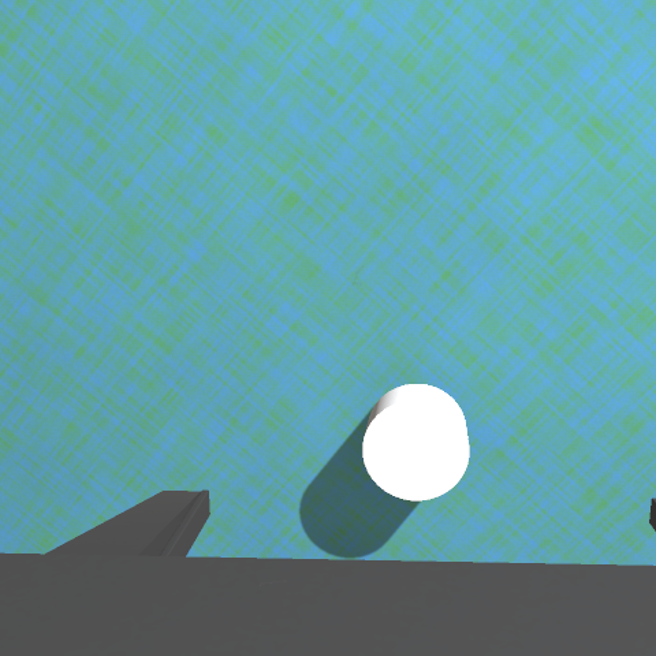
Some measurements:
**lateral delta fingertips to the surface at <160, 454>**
Left 8.1 centimetres.

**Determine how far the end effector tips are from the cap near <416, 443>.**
6.8 centimetres.

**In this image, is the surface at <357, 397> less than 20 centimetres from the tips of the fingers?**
Yep.

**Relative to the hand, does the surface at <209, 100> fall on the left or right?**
Left.

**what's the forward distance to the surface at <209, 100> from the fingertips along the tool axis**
8.5 centimetres.

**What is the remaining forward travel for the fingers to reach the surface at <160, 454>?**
8.6 centimetres.

